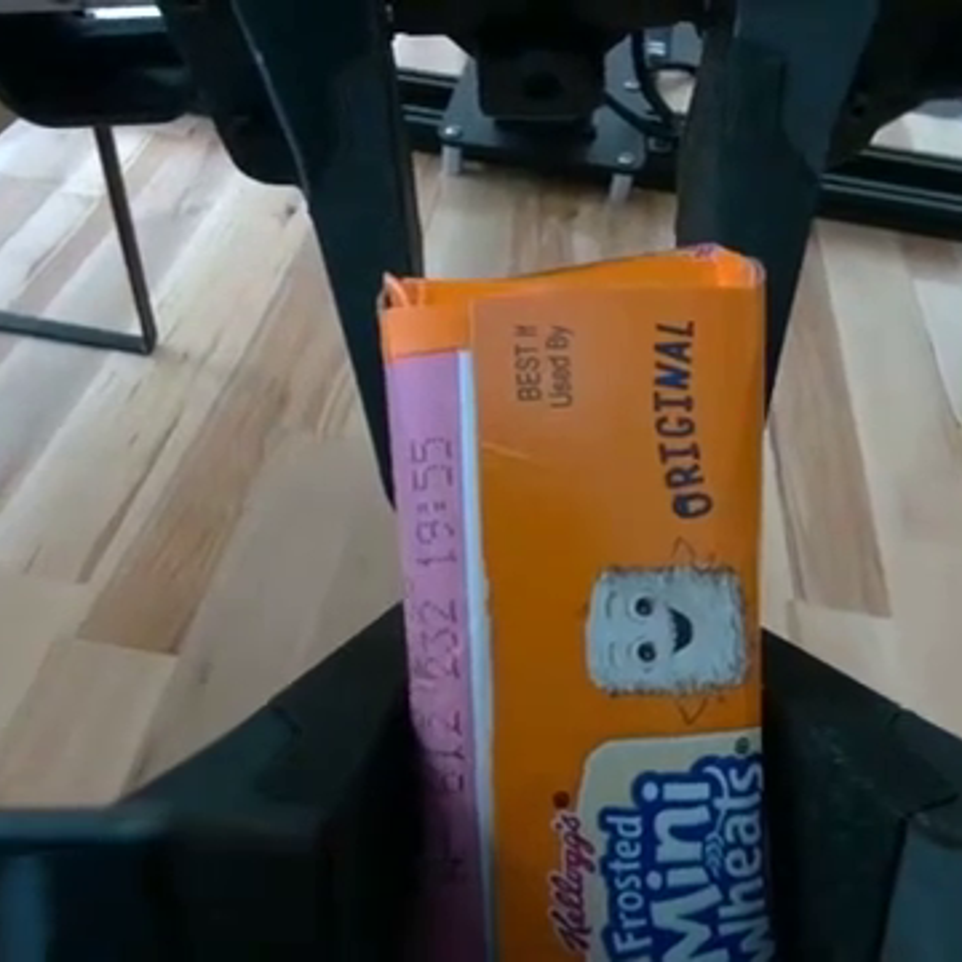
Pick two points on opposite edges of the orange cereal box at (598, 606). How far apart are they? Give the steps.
Actual size ≈ 3.1 cm
Edge pixels: (405, 609), (755, 604)
Size in the image = sqrt((755 - 405)^2 + (609 - 604)^2) = 350 px
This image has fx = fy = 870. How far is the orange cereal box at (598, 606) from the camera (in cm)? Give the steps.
Distance from the camera = focal length * actual size / size in the image = 870 * 3.1 / 350 = 7.7 cm
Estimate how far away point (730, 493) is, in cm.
7.5
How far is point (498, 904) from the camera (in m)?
0.075
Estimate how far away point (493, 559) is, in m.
0.075
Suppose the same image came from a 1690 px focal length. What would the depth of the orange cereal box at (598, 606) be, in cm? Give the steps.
Distance from the camera = focal length * actual size / size in the image = 1690 * 3.1 / 350 = 15.0 cm
